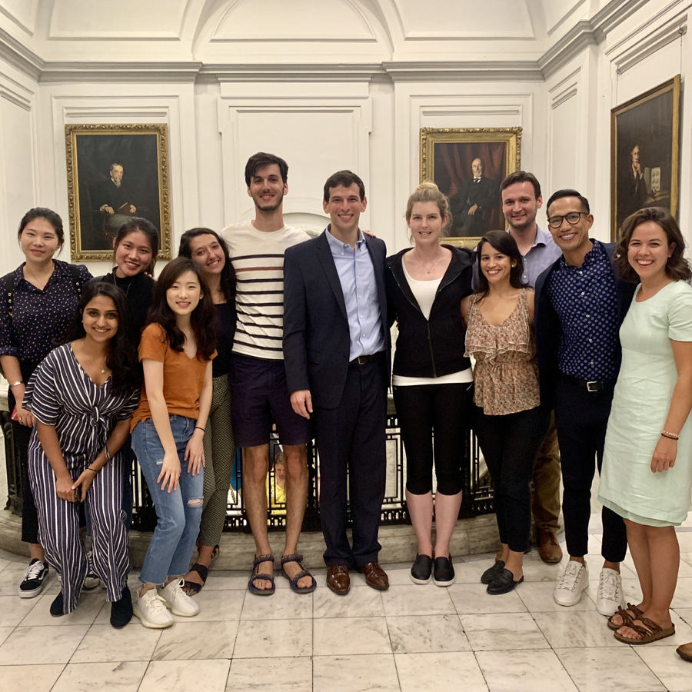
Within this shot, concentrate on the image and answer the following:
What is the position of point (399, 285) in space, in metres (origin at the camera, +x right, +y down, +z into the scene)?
(0.29, -0.33, 3.55)

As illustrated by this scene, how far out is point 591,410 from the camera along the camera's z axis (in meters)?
3.21

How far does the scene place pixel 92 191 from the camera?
9633mm

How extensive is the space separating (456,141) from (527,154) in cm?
114

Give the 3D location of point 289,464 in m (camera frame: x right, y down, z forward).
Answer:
(-0.32, 0.67, 3.69)

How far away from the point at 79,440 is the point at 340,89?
7.88m

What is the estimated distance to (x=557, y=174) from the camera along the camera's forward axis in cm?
944

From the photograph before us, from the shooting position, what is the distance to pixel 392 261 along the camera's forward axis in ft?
11.9

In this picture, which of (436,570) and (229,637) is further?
(436,570)

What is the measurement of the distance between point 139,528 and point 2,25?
752 centimetres

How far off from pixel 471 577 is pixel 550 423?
104 centimetres

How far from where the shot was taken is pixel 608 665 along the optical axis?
2.89 metres

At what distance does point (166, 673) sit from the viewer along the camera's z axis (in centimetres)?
285

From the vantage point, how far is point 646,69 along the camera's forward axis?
22.9 feet

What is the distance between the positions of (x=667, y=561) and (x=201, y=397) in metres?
2.40

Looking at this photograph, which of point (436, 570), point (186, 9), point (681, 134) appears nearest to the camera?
point (436, 570)

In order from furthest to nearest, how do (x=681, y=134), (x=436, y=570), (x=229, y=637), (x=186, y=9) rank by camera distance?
(x=186, y=9) → (x=681, y=134) → (x=436, y=570) → (x=229, y=637)

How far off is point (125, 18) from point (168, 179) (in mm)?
2395

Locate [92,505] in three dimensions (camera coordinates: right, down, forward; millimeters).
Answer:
(-1280, 806, 3271)

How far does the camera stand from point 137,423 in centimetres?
330

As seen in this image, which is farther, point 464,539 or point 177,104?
point 177,104

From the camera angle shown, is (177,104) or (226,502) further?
(177,104)

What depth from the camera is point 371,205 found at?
32.8ft
